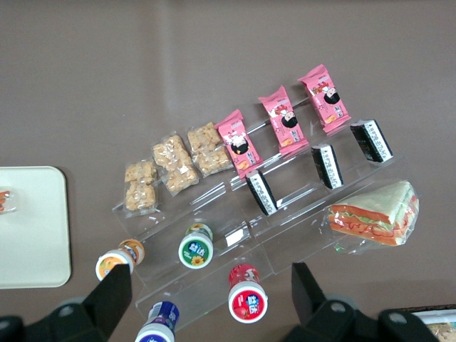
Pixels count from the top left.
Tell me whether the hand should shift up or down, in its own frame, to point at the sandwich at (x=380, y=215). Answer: down
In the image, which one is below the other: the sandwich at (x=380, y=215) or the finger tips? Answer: the finger tips
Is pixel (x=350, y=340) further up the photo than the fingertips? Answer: no
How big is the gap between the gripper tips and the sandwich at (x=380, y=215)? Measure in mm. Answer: 295
